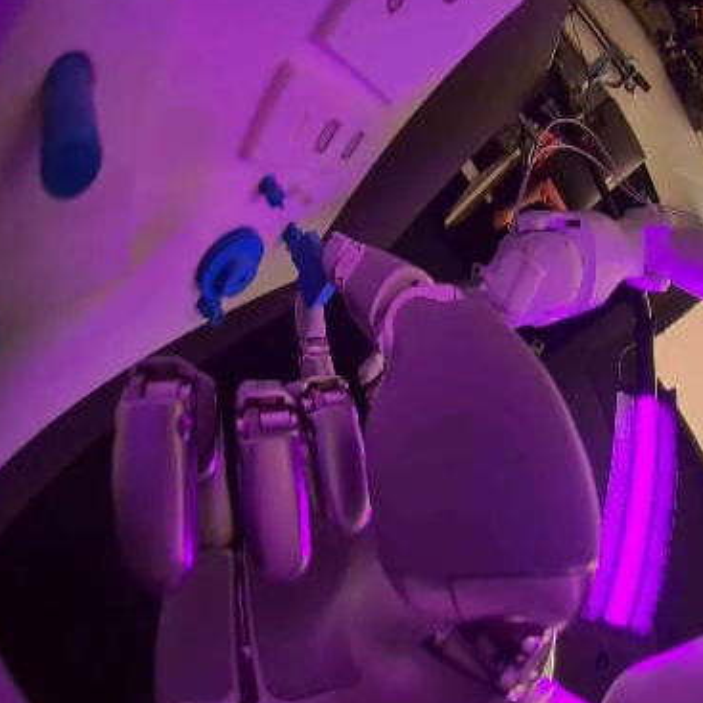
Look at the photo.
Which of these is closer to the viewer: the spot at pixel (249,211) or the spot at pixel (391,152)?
The spot at pixel (249,211)
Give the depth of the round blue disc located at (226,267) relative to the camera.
187 mm
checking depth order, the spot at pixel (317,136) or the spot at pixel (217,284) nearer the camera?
The spot at pixel (317,136)
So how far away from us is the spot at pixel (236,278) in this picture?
198 mm
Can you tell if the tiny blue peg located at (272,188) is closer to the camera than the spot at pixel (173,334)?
Yes
